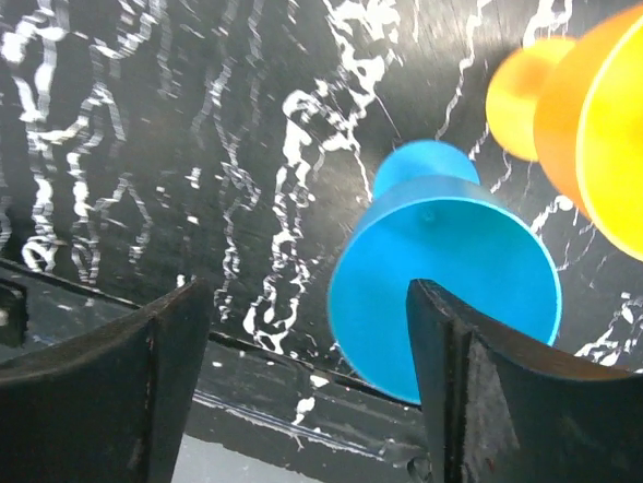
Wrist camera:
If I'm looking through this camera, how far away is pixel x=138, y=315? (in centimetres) 10.5
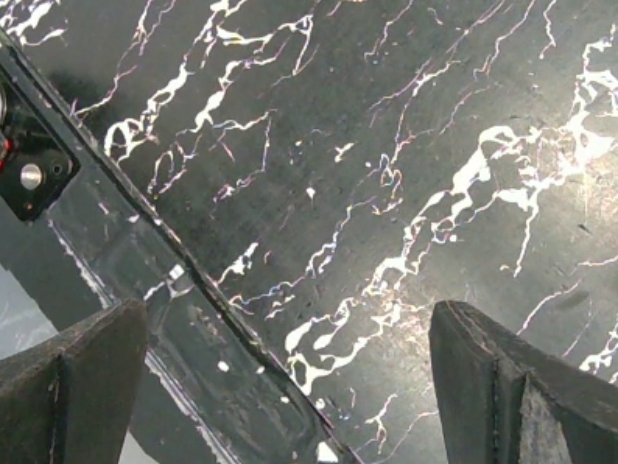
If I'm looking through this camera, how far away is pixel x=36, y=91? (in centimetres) 48.3
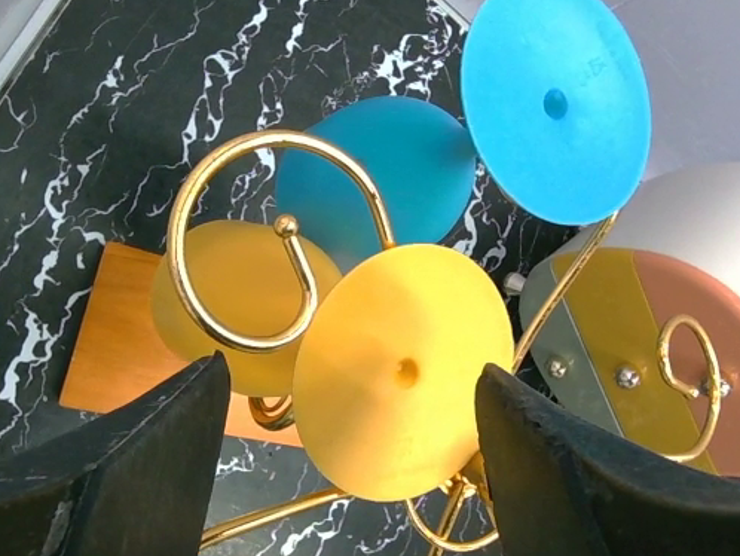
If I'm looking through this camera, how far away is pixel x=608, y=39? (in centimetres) 18.9
